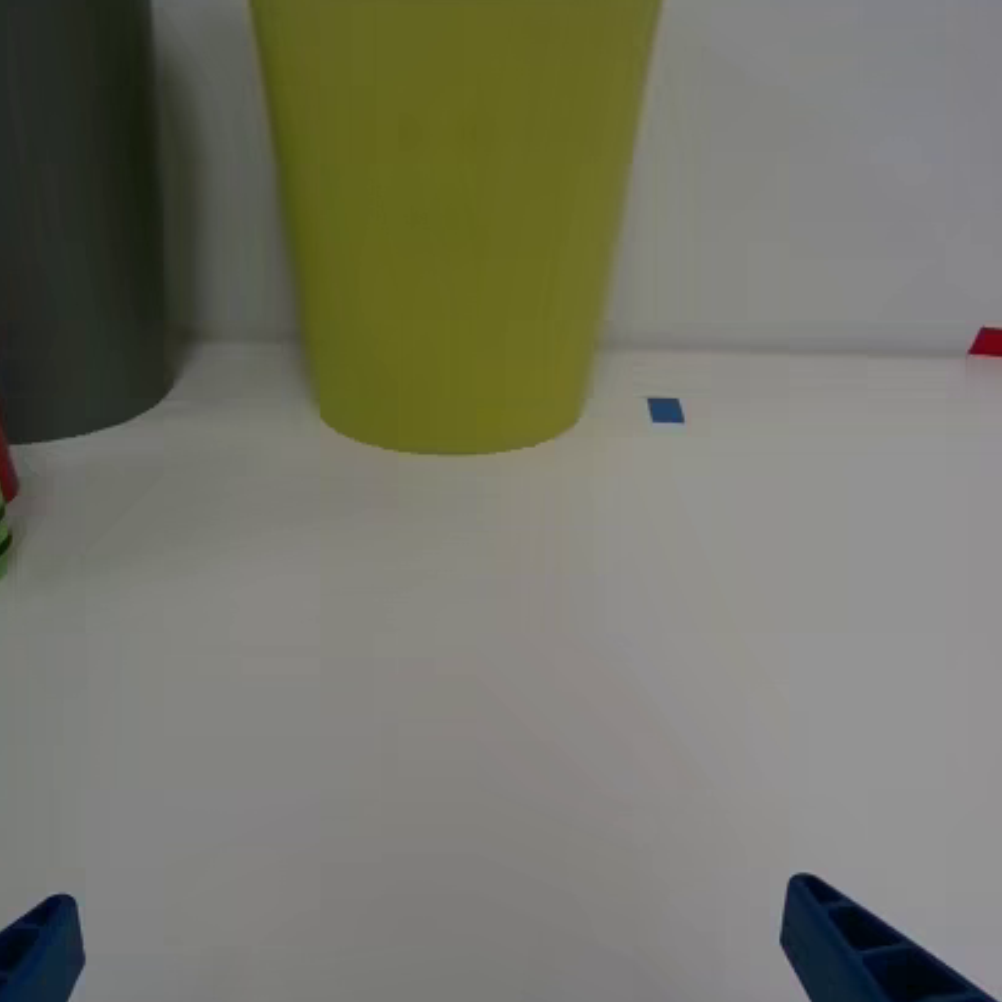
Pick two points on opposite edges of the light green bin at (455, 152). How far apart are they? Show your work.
Physical span ≈ 16.9 cm
Edges: (282, 186), (624, 186)
Span in pixels = 624 - 282 = 342 px
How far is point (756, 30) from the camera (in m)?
0.54
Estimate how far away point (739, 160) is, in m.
0.58
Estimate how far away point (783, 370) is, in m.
0.62
